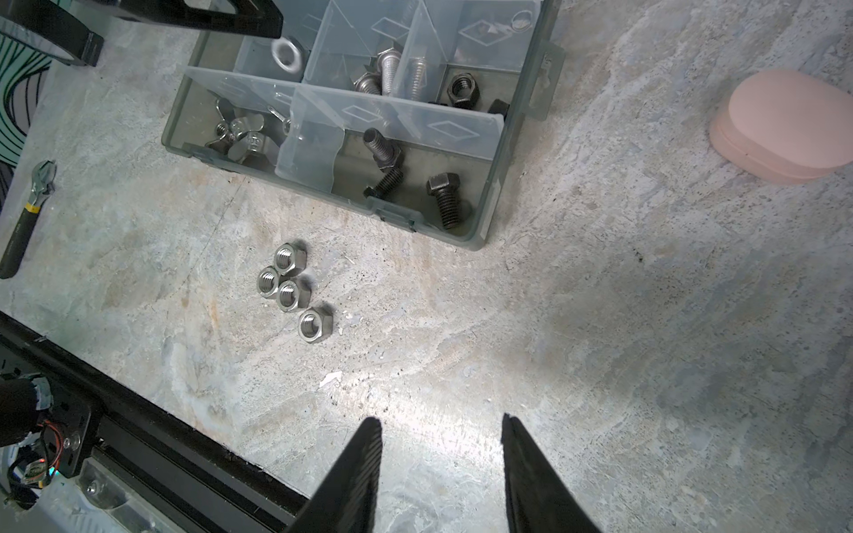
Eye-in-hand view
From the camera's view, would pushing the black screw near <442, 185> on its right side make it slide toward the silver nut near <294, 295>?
yes
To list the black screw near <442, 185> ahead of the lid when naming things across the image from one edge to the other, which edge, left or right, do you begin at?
left
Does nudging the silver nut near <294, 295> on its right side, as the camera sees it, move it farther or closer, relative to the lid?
farther
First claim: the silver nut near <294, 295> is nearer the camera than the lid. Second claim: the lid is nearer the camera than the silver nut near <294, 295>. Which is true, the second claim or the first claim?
the second claim
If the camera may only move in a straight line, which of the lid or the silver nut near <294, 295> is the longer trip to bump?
the silver nut
